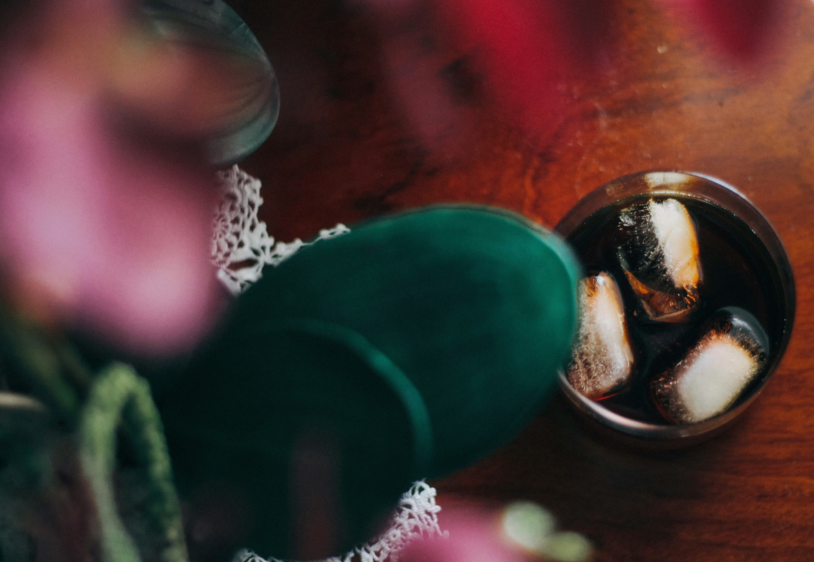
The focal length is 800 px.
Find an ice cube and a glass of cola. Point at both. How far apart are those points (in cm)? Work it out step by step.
Ice cube: at (600, 340), depth ~ 26.5 cm
Glass of cola: at (675, 305), depth ~ 27.1 cm
Gap in the image plane ~ 2.9 cm
Depth gap = 27.1 - 26.5 = 0.6 cm
Straight-line distance = sqrt(gap in the image plane**2 + depth gap**2) = sqrt(2.9**2 + 0.6**2) = 3.0 cm
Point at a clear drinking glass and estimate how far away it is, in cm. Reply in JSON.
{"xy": [716, 278], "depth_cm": 27.7}
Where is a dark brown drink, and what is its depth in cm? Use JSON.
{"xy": [715, 292], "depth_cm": 27.7}
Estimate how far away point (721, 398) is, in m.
0.26
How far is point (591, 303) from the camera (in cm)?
26.7
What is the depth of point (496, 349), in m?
0.22
